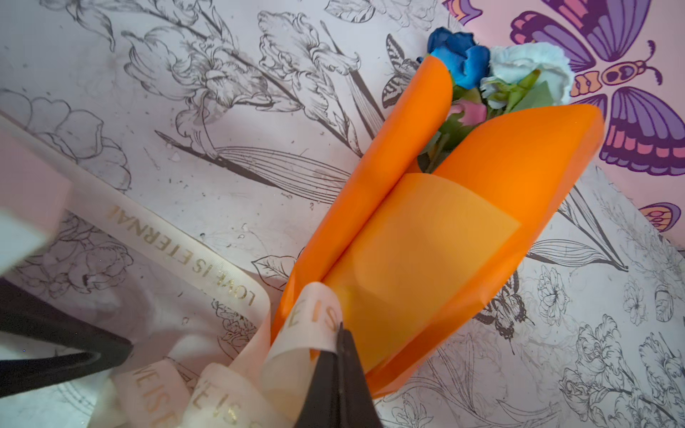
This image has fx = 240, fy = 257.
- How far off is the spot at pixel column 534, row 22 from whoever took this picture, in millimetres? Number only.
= 333
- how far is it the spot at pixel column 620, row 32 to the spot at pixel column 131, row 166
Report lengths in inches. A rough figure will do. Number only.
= 22
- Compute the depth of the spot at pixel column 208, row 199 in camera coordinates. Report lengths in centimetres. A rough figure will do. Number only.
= 19
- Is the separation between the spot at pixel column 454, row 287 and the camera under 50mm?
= No.
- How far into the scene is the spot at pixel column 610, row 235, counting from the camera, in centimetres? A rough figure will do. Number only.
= 36
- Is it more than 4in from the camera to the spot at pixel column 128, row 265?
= Yes.
